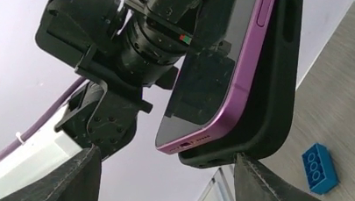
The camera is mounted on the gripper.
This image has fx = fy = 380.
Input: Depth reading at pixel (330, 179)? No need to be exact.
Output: 19 inches
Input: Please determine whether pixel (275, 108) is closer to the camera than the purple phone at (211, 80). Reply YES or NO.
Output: YES
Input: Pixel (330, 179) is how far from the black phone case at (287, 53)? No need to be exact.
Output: 15 inches
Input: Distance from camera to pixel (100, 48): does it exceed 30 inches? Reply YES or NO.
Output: NO
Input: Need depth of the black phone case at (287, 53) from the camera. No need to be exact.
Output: 6 inches
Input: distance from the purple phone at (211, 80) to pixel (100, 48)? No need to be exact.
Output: 8 inches
